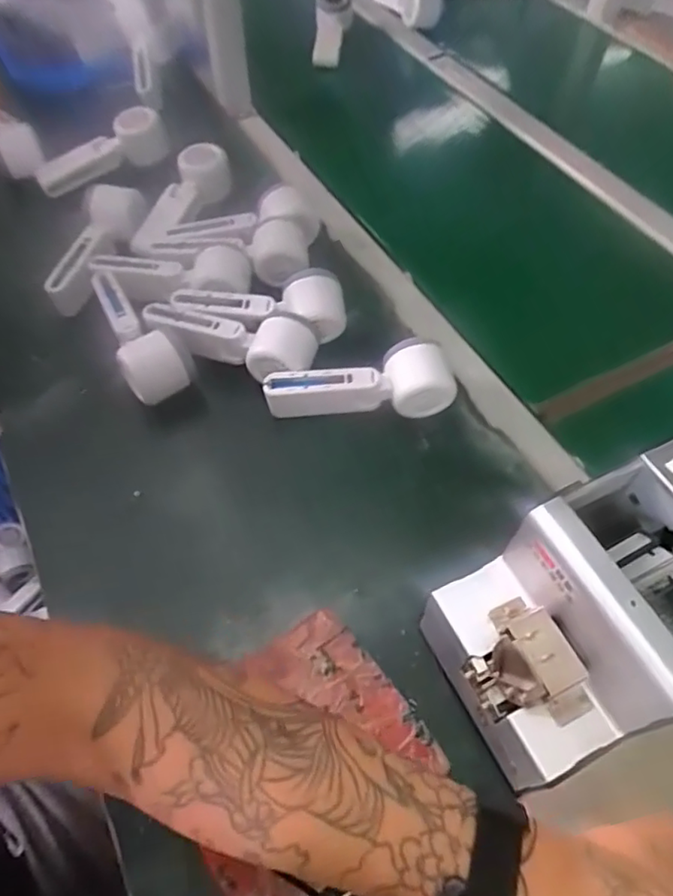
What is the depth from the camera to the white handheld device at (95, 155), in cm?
73.7
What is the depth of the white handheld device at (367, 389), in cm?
55.7
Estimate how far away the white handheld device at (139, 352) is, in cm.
59.5
